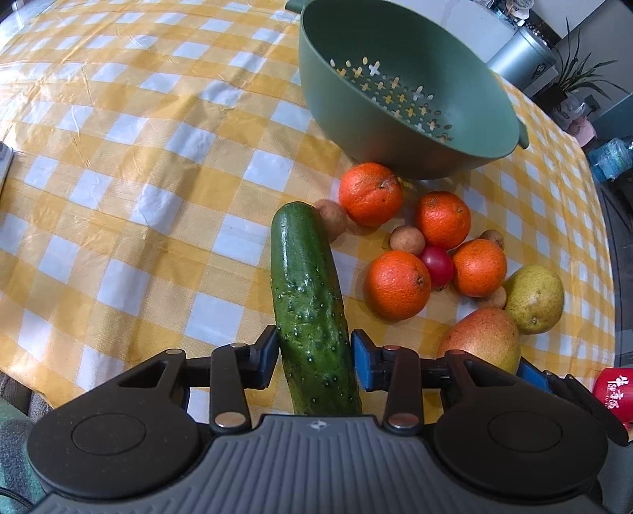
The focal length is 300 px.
From this vantage point, how far off is the spot at (x=434, y=77) in cm? Digits only. 24.5
Is the spot at (x=374, y=127) in front of the spot at (x=500, y=196), as seen from the camera? yes
Am I right that the spot at (x=409, y=165) is closer to the camera than the spot at (x=358, y=106), or not? no
distance from the spot at (x=457, y=89) to the spot at (x=358, y=106) in cm? Digits only. 17.4
Give me the difference in range between the spot at (x=457, y=89) and the spot at (x=104, y=278), the first being farther. I need it in cm. Digits only. 8.8
